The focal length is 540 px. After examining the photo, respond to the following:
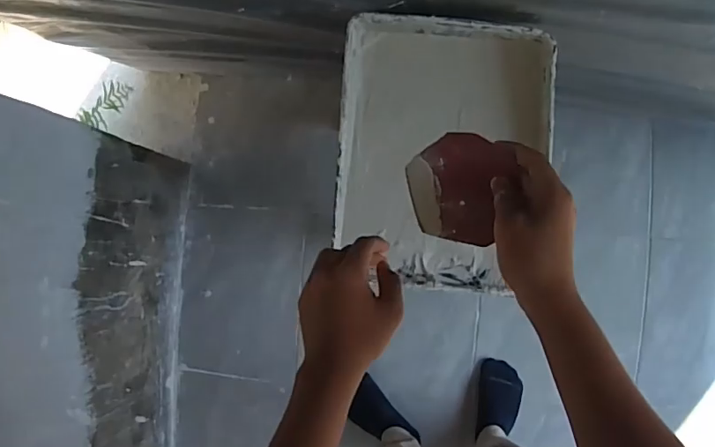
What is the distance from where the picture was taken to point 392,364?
117.2 cm

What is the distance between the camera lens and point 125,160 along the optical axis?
3.109 feet

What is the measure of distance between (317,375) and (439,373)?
0.795m

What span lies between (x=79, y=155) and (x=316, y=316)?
59.6 centimetres

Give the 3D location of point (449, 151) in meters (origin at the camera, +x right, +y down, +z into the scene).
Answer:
(0.077, -0.060, 0.443)

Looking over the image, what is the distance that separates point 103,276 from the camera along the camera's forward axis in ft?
2.979

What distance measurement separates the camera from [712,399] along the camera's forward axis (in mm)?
1045

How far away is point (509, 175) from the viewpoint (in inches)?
16.75

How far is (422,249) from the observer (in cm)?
70.8

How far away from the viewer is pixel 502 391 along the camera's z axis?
1108 mm

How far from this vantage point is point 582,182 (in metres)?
1.153

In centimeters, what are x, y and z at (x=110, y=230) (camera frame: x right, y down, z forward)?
(-45.4, 1.2, 92.7)

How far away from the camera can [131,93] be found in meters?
1.278

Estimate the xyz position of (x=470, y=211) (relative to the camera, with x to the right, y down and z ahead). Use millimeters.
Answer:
(94, -10, 446)
